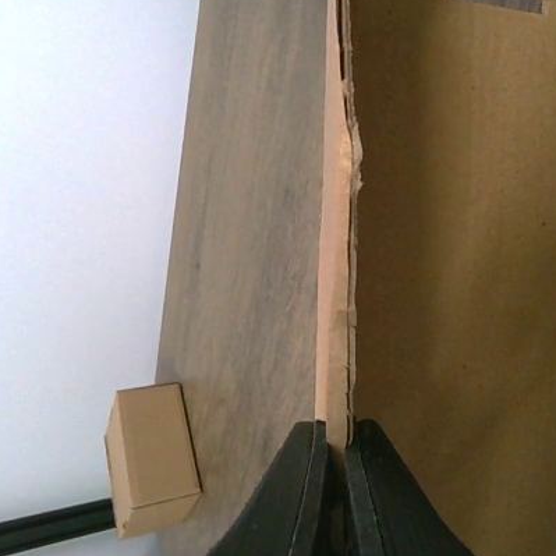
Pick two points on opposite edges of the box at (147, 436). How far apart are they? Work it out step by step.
Actual size: about 13.4 cm
Opposite edges: (140, 387), (161, 528)
Apparent size = sqrt((161 - 140)^2 + (528 - 387)^2) = 143 px
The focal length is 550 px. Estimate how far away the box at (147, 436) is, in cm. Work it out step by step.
Depth = focal length * actual size / apparent size = 550 * 13.4 / 143 = 51.5 cm
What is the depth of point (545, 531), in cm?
14.9
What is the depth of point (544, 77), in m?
0.140
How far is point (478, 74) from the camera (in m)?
0.133
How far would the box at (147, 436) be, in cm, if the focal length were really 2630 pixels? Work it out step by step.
Depth = focal length * actual size / apparent size = 2630 * 13.4 / 143 = 246.4 cm
